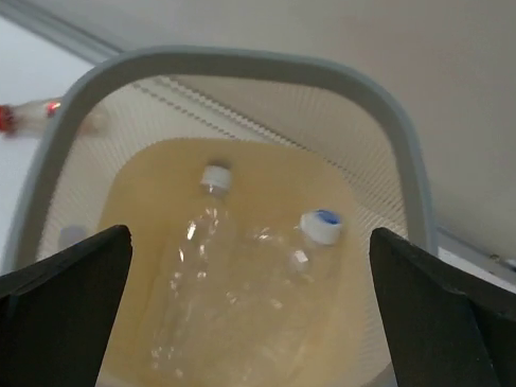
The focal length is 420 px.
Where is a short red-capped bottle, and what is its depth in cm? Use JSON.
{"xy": [22, 113], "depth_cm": 58.7}
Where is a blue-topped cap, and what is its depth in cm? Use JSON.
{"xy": [320, 227], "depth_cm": 38.0}
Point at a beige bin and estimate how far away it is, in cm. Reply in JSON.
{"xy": [406, 175], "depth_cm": 29.4}
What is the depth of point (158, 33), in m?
0.621
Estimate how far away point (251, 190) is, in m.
0.413
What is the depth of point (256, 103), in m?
0.351
